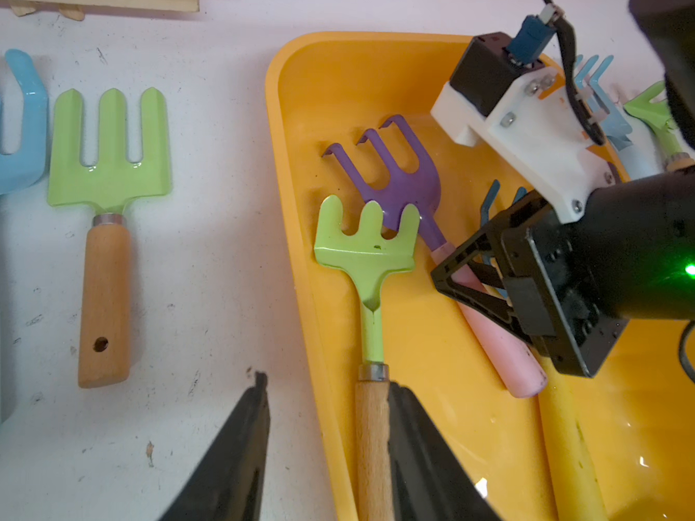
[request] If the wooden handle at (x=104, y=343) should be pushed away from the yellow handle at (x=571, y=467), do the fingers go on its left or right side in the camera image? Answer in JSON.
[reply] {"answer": "right"}
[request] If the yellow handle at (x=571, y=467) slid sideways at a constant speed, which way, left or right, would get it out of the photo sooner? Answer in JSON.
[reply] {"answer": "right"}
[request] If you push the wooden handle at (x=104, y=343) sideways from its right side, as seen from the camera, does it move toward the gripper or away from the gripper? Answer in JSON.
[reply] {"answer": "away from the gripper"}
